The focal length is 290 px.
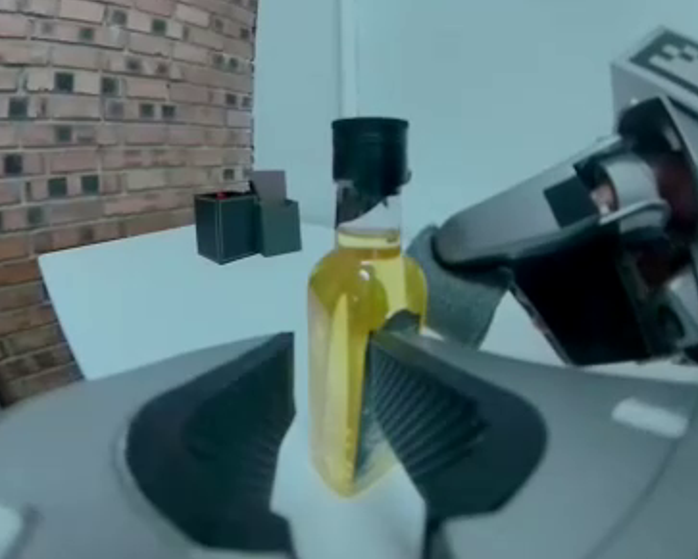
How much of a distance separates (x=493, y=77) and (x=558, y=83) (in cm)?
13.0

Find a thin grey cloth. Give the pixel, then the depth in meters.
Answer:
[468, 304], 0.139 meters

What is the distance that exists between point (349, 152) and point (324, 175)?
672mm

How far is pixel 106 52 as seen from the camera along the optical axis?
390mm

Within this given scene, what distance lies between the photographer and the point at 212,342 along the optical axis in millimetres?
293

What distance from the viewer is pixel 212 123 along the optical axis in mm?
696

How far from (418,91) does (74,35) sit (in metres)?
0.805

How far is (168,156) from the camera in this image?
2.056 feet

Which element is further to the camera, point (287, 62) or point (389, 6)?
point (287, 62)

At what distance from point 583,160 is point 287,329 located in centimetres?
30.4

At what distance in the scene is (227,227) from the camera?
18.09 inches

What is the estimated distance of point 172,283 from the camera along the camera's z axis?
396 millimetres

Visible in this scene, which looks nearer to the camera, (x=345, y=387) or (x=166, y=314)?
(x=345, y=387)

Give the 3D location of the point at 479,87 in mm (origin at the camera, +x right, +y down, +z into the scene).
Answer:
(278, -368, 475)

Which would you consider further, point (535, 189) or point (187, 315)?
point (187, 315)

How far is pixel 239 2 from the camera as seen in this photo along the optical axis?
0.587 m

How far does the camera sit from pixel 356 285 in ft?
0.365

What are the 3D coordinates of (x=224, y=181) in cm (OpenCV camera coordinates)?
(-38.5, -28.8, 80.0)
